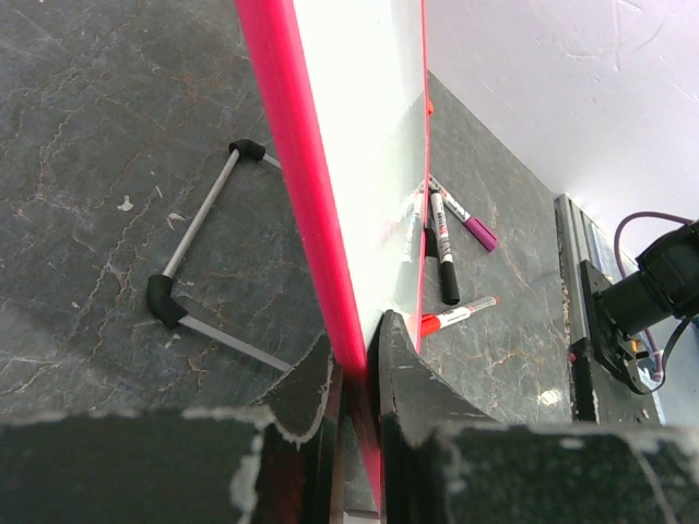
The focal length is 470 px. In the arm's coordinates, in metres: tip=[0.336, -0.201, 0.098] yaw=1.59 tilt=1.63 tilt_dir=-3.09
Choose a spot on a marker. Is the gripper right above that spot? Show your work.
Marker: at (440, 321)
Going straight down, the gripper lands at: (362, 322)
Offset right in the picture ≈ 0.134 m
Offset up in the picture ≈ 0.115 m
Picture right, in the arm's axes = (cos(yaw), sin(yaw)) = (cos(1.59), sin(1.59)) = (-0.019, 1.000)
Picture up, in the arm's axes = (-sin(yaw), cos(yaw)) = (-1.000, -0.019)
Move = offset right × picture right + offset up × picture up = 0.134 × (-0.019, 1.000) + 0.115 × (-1.000, -0.019) = (-0.118, 0.132) m
New position = tip + move = (0.336, -0.201) + (-0.118, 0.132) = (0.218, -0.069) m
Length of the move = √((-0.118)² + 0.132²) = 0.177 m
Lined up (within 0.02 m)? 0.177 ≥ 0.02, so no
